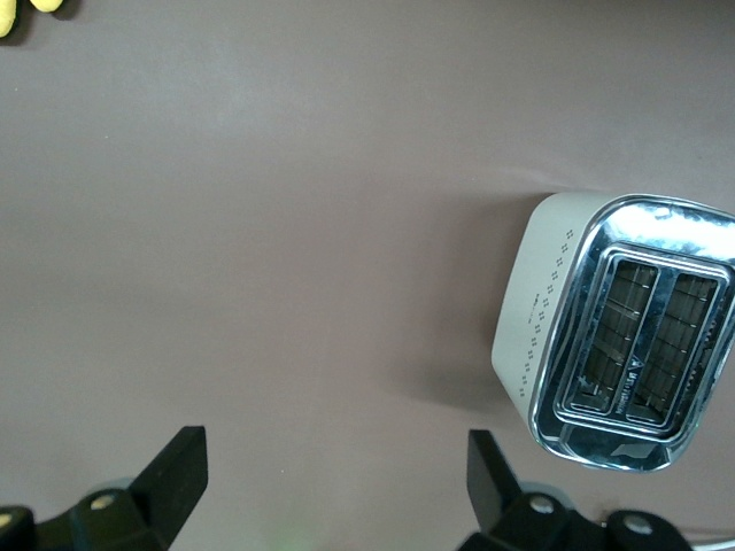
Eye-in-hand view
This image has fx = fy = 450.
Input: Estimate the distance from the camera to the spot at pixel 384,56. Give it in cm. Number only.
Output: 51.0
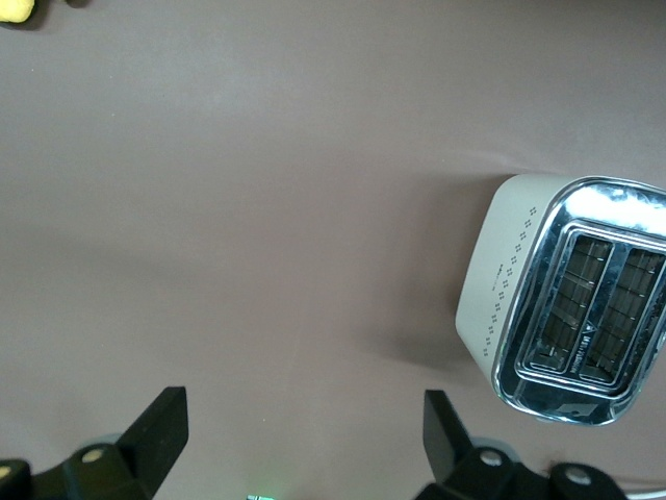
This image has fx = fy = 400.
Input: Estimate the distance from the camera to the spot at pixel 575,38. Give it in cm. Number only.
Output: 50.2
